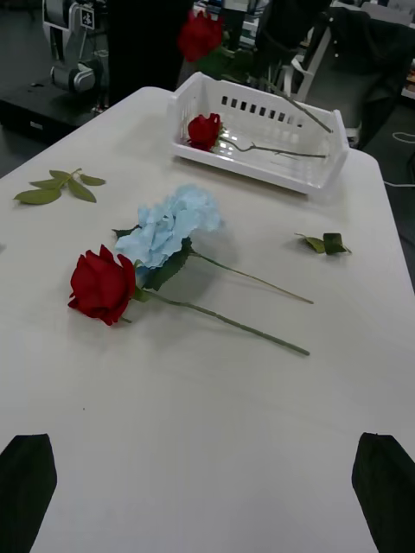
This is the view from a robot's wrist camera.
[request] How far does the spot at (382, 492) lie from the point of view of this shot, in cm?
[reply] 9.1 centimeters
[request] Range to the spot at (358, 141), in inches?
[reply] 80.9 inches
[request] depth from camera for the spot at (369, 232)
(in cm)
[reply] 68.1 centimeters
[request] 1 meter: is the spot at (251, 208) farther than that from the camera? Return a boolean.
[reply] false
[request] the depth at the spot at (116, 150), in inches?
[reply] 27.8 inches
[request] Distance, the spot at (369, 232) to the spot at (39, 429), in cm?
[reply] 65.2 centimeters
